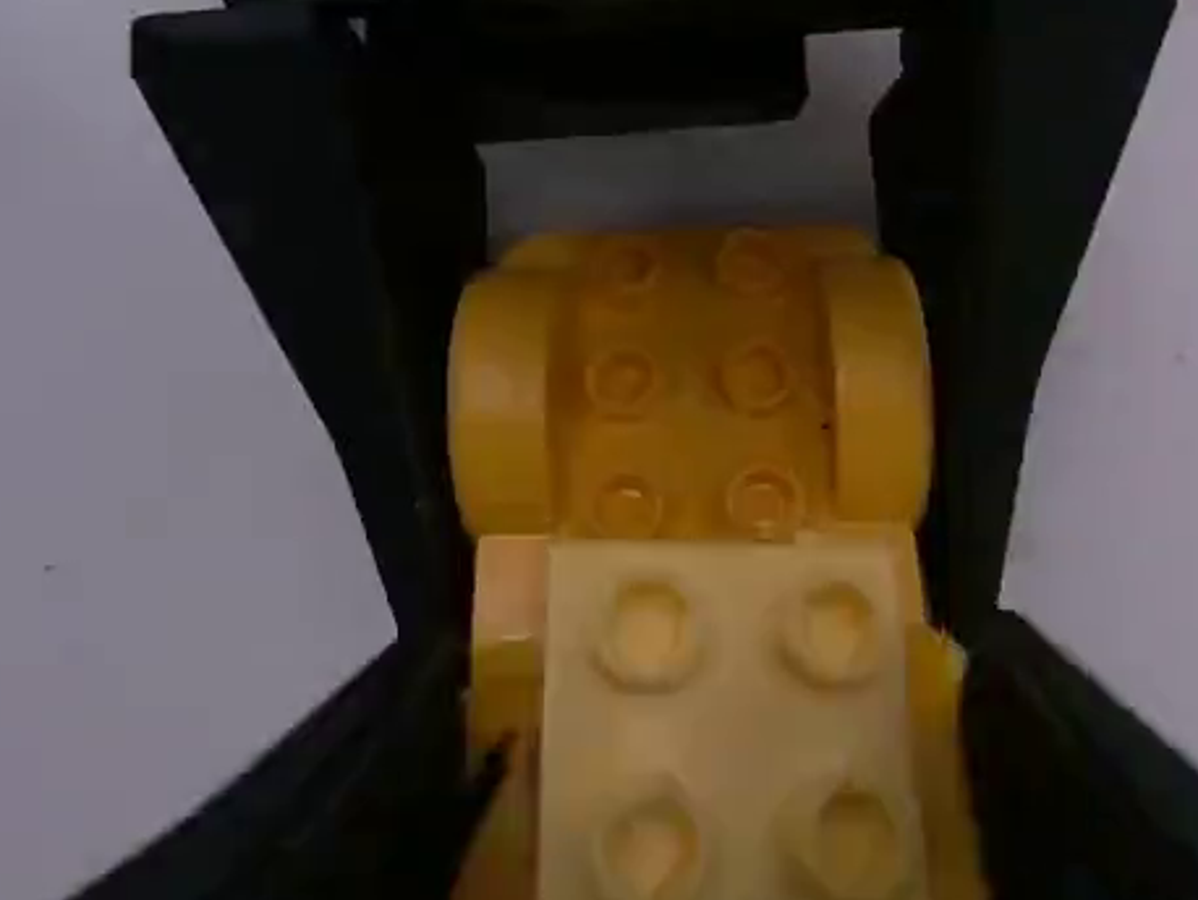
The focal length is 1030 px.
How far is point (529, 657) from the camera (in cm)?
9.4
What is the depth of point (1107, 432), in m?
0.15
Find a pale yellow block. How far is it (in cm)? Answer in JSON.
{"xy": [749, 718], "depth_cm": 8.7}
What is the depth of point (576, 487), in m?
0.10
